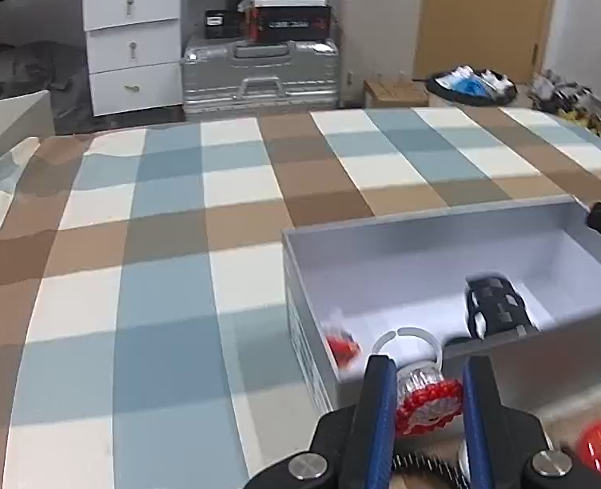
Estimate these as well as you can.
* **the point at [483, 36] camera range:** 81.8 in.
* **far object the point at [252, 431] vs the point at [481, 223]:** The point at [481, 223].
* **the point at [489, 372] depth from viewpoint:** 4.0 in.
* **measured depth of the point at [205, 350]:** 10.3 in.
* **camera distance the point at [109, 85] minus the point at [41, 193]:** 44.9 in.
